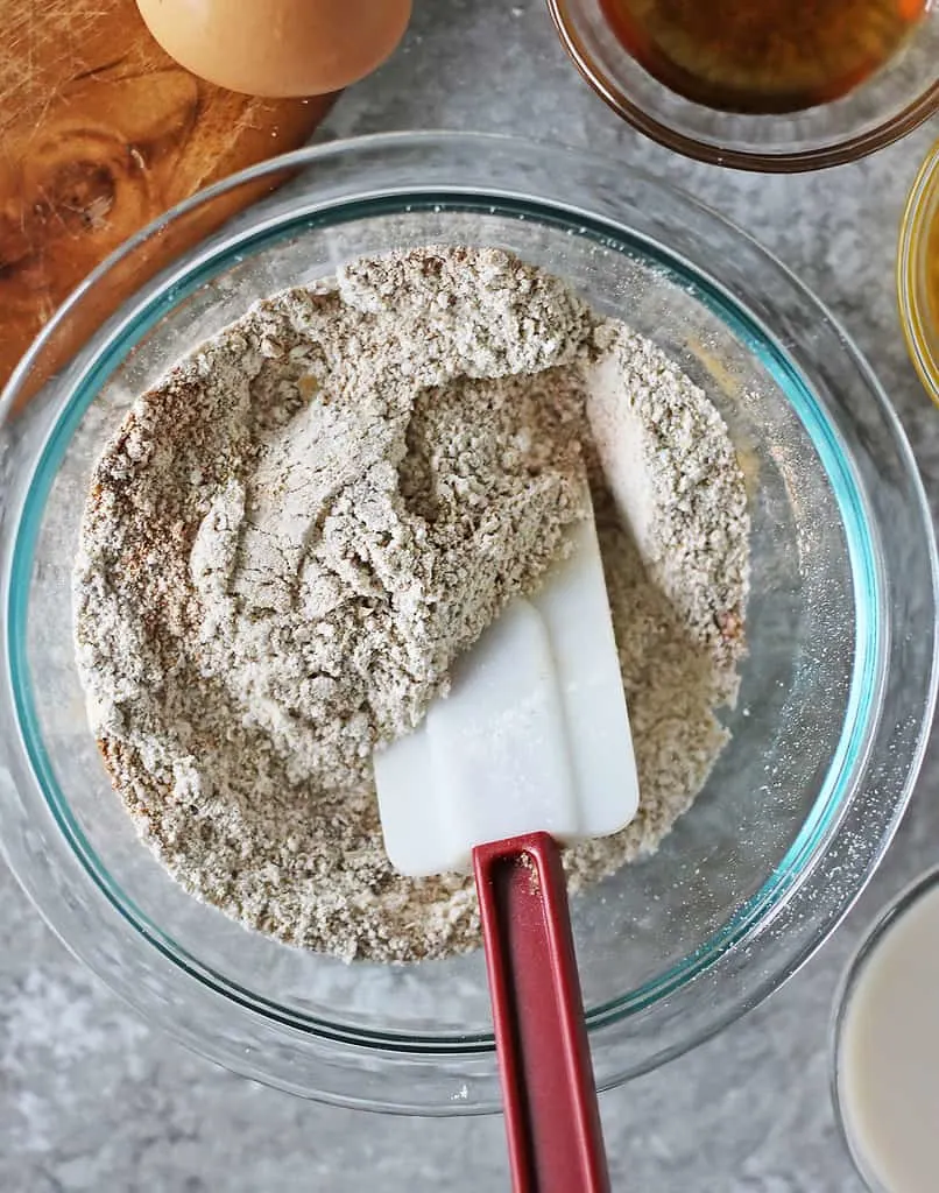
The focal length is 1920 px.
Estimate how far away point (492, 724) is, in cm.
42.1
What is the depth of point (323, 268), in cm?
43.7
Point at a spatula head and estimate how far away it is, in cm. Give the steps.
Position in the image: (517, 733)
Edge pixels: (417, 876), (600, 560)
Size in the image = sqrt((600 - 417)**2 + (876 - 560)**2) = 365 px
True size ~ 8.0 cm
Depth = focal length * true size / size in the image = 1920 * 8.0 / 365 = 42.1 cm
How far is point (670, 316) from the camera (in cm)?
44.0
